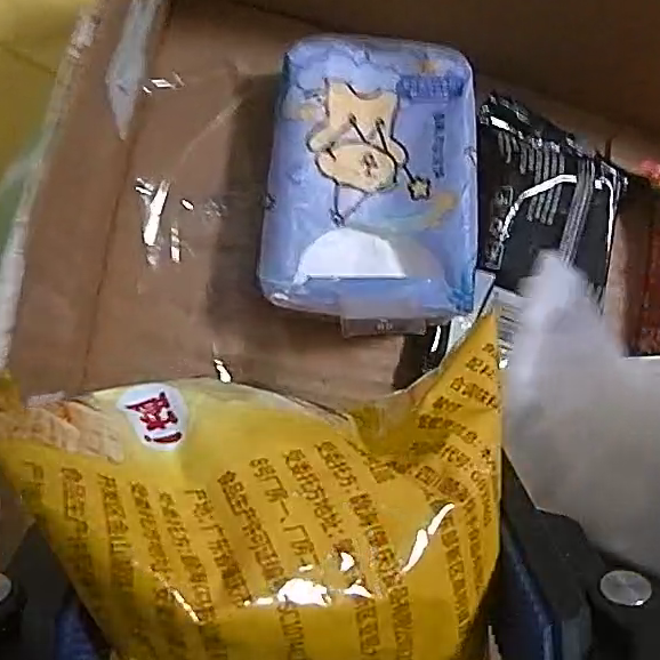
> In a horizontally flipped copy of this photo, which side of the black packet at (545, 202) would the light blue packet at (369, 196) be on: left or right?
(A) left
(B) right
(B)
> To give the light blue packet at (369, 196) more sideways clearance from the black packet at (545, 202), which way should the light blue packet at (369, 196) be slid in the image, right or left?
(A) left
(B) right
(A)
